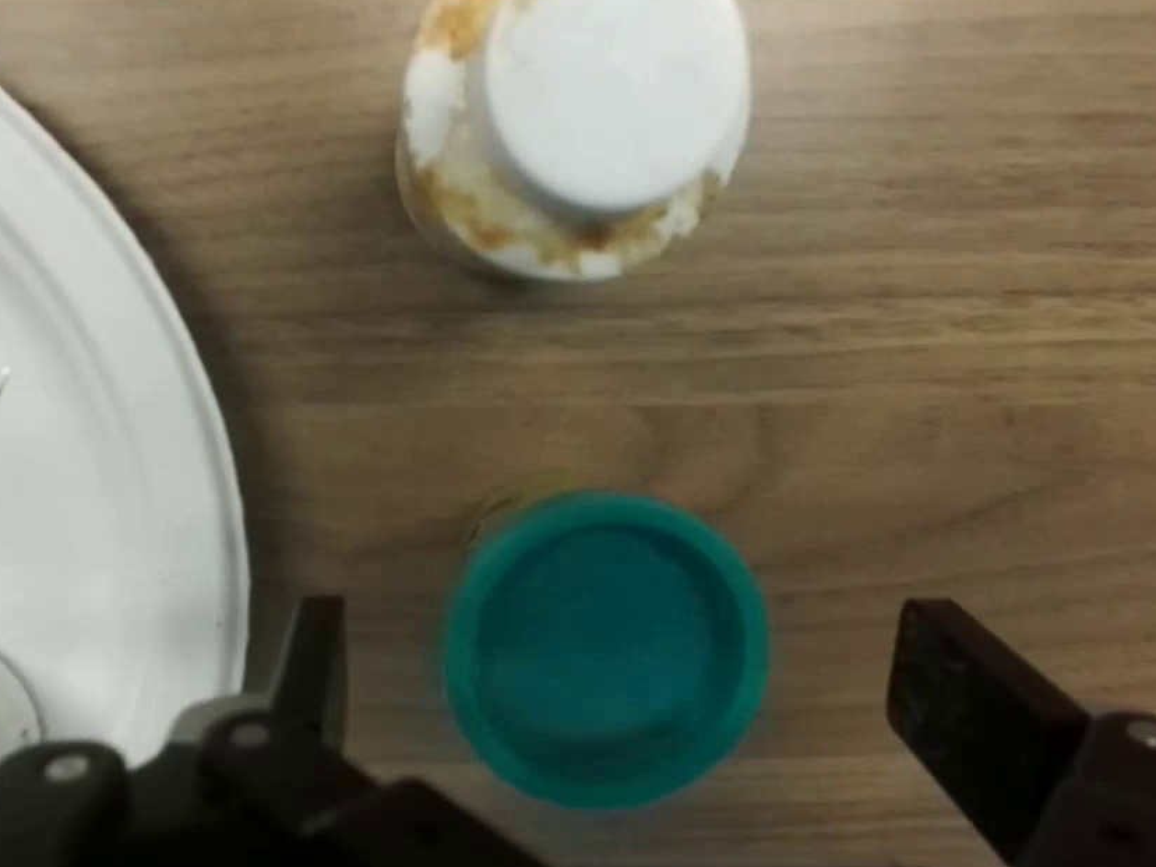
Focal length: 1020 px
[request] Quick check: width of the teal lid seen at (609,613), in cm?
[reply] 5.1 cm
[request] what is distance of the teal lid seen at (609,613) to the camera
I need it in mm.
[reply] 162 mm
